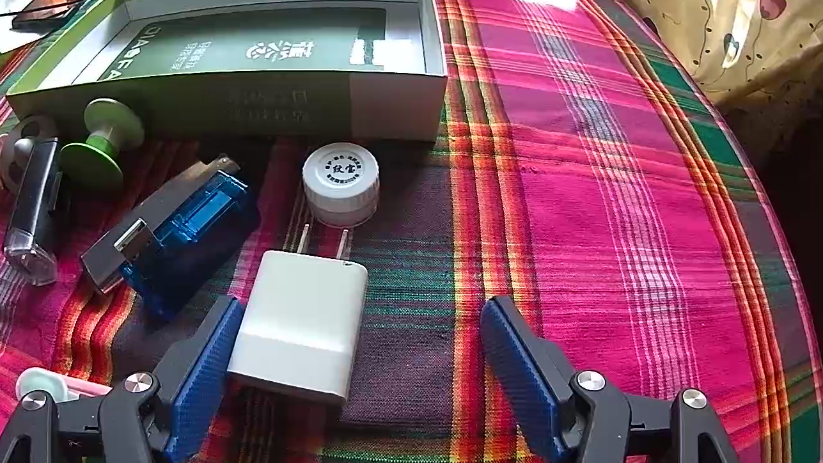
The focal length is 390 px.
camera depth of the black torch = 119 millimeters.
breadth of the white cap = 26 millimeters.
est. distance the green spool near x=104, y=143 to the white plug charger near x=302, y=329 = 119 millimeters.
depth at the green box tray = 214 millimeters.
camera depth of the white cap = 133 millimeters.
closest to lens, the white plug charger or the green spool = The white plug charger.
